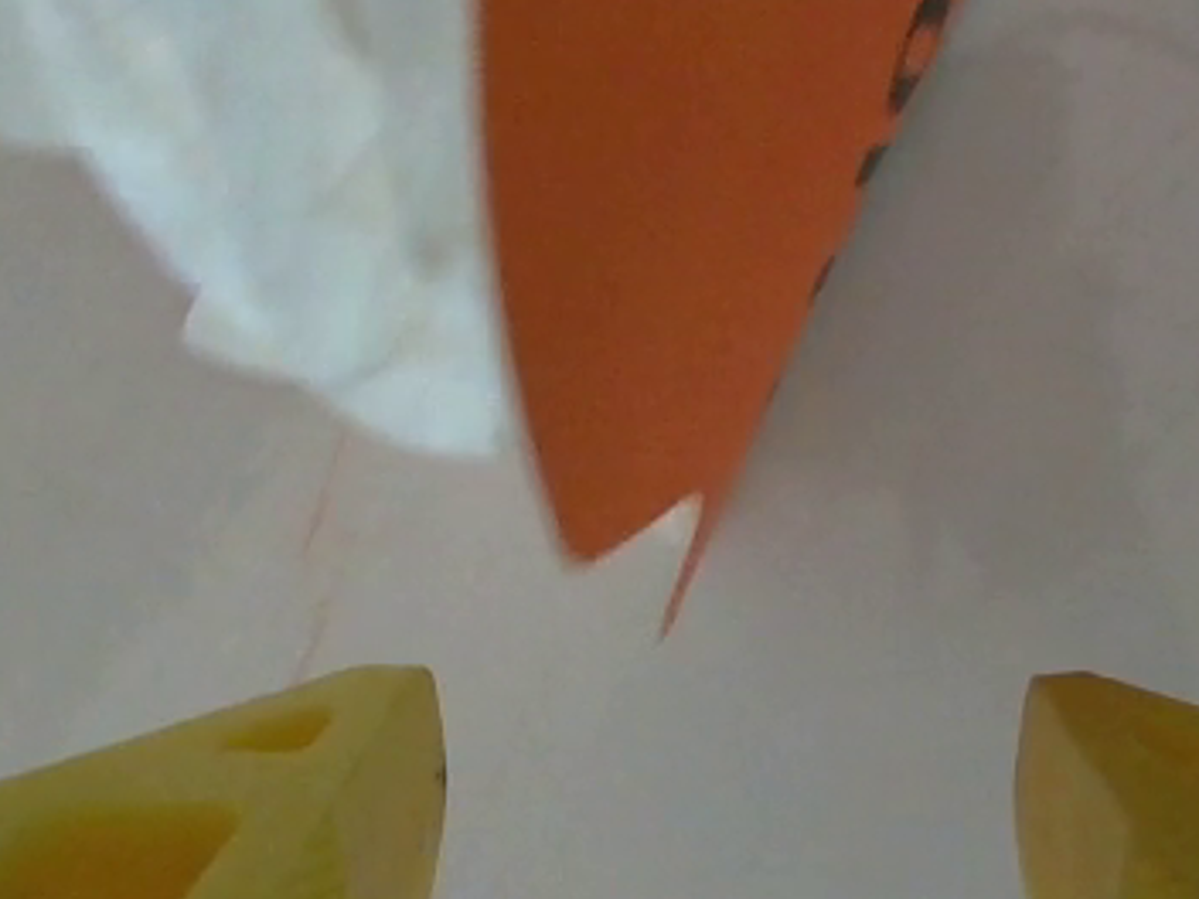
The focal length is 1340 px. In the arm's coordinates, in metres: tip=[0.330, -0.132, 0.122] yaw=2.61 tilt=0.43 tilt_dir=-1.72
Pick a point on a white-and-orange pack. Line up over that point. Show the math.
White-and-orange pack: pixel (720, 18)
Going straight down, the gripper lands at: (847, 432)
Offset right in the image: about -0.005 m
Offset up in the image: about 0.052 m
Image right, in the arm's axes = (cos(yaw), sin(yaw)) = (cos(2.61), sin(2.61)) = (-0.862, 0.507)
Image up, in the arm's axes = (-sin(yaw), cos(yaw)) = (-0.507, -0.862)
Move = offset right * image right + offset up * image up = -0.005 * (-0.862, 0.507) + 0.052 * (-0.507, -0.862) = (-0.022, -0.047) m
New position = tip + move = (0.330, -0.132) + (-0.022, -0.047) = (0.308, -0.179) m
Distance to move = sqrt((-0.022)^2 + (-0.047)^2) = 0.052 m
Lined up before the move (within 0.02 m)? 0.052 >= 0.02, so no
